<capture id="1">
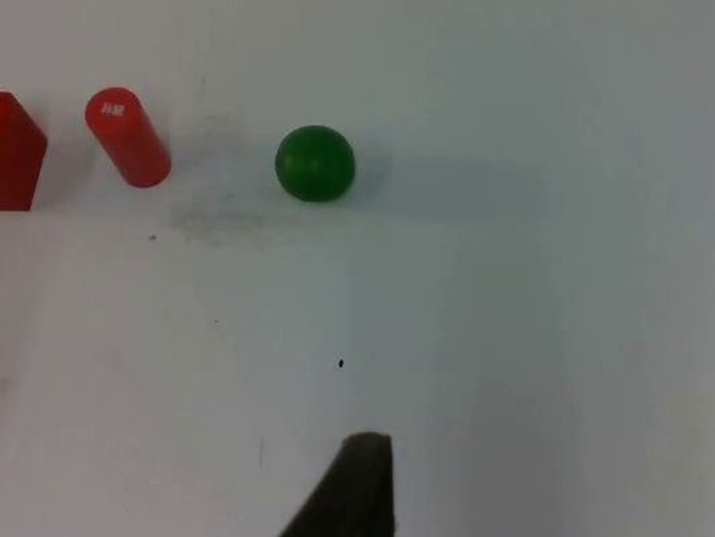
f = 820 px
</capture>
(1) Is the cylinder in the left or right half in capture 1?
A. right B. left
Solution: B. left
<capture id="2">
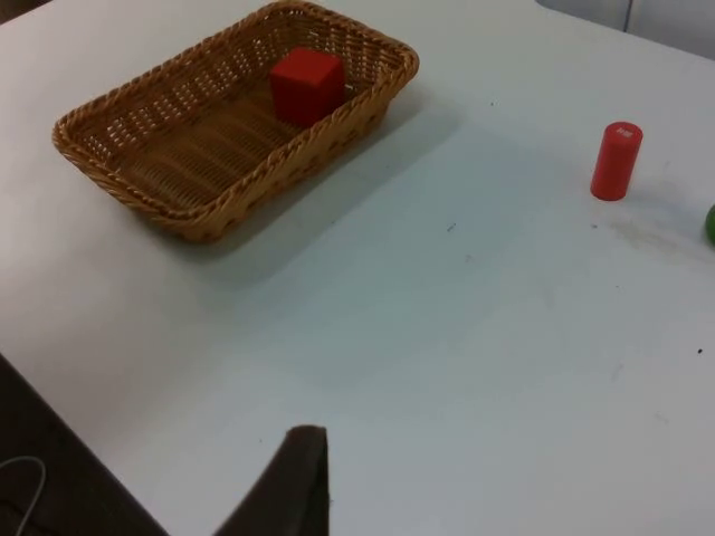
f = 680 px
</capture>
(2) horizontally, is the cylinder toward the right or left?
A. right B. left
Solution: A. right
